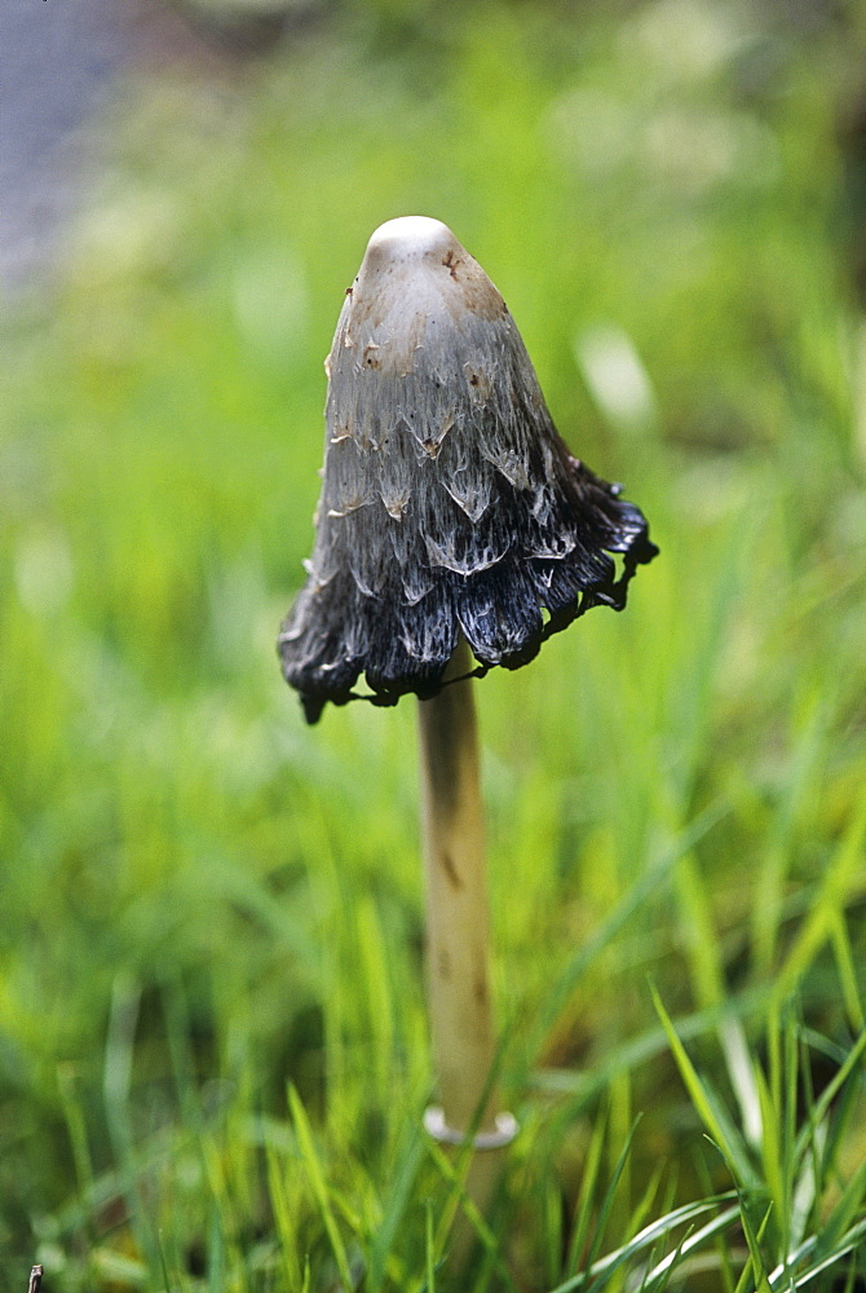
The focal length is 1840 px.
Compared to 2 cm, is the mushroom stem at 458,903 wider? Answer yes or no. No
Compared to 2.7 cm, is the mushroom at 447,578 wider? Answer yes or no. Yes
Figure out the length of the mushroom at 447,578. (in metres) 0.130 m
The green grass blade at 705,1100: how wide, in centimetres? 0.4 cm
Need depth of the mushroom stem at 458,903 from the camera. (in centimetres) 29.3 cm
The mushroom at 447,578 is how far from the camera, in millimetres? 262 mm
